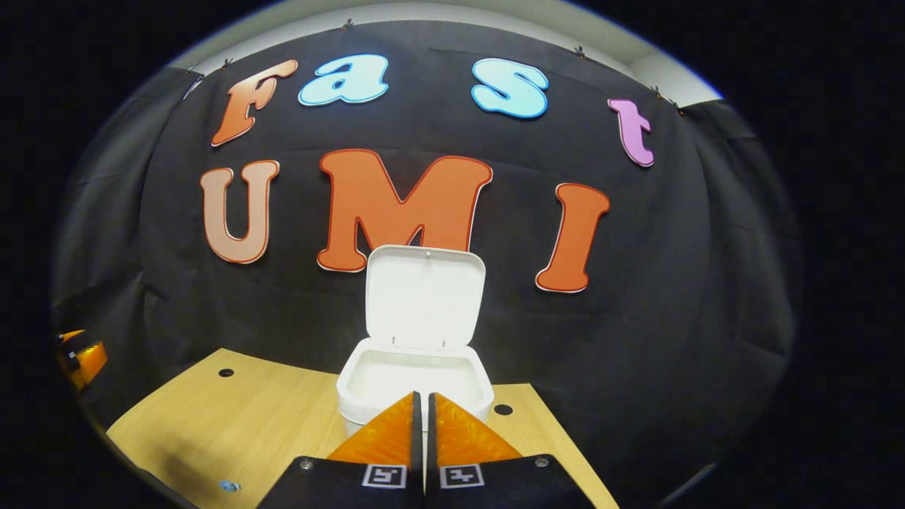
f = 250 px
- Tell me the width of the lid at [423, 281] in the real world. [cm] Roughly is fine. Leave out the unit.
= 18
